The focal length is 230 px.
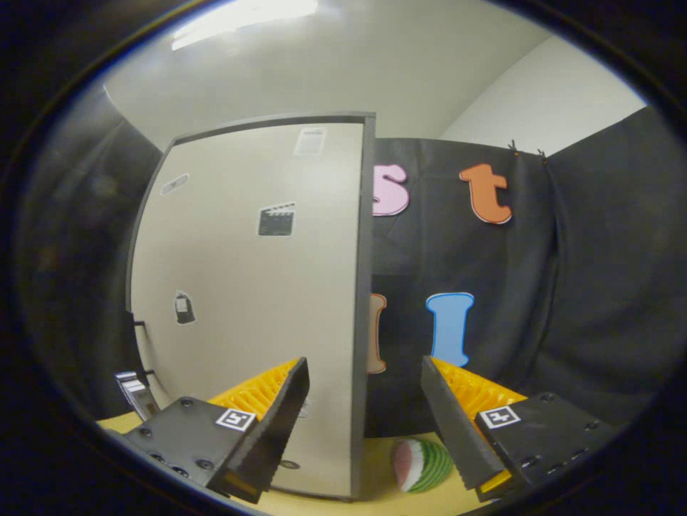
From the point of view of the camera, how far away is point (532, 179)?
2.158 feet

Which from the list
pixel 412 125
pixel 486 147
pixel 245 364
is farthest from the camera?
pixel 412 125

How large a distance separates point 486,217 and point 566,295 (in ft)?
1.474

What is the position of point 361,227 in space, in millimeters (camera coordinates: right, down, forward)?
(20, -41, 273)

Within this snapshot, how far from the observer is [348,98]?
4.677 ft

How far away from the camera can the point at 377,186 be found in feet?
2.477

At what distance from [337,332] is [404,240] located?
1.699 ft

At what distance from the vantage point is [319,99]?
4.737 ft

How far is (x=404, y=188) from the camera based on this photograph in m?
0.740

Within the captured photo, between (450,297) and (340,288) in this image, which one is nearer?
(340,288)

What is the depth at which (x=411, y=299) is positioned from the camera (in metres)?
0.674

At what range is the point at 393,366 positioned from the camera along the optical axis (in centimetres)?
65.0

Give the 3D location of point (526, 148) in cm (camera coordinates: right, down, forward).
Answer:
(87.5, -64.8, 76.9)

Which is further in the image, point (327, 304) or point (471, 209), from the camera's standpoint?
point (471, 209)

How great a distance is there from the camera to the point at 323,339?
0.833 ft

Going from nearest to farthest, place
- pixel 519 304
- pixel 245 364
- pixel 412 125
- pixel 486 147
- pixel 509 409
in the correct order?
pixel 509 409 < pixel 245 364 < pixel 519 304 < pixel 486 147 < pixel 412 125

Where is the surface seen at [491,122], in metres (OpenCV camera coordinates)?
(0.897, -1.017, 1.027)

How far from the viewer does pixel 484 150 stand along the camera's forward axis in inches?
28.45

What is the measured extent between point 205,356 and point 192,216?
0.218 meters

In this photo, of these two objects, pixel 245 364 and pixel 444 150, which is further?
pixel 444 150

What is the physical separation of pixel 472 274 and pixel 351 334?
57.4 cm

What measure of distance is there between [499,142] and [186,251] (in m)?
1.509

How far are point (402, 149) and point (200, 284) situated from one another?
0.824m
